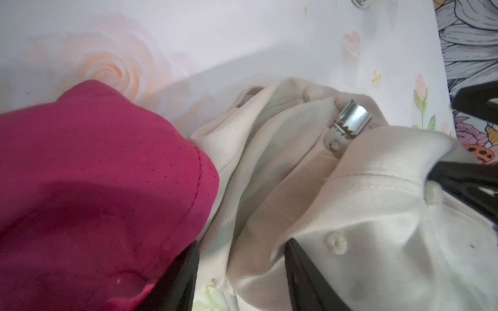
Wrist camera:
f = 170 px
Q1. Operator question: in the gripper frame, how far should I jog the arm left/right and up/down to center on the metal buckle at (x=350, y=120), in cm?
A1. right 7.1 centimetres; up 5.2 centimetres

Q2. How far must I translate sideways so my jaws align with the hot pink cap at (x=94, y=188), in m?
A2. left 0.058 metres

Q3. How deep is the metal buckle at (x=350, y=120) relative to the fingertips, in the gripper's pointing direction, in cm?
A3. about 5.0 centimetres

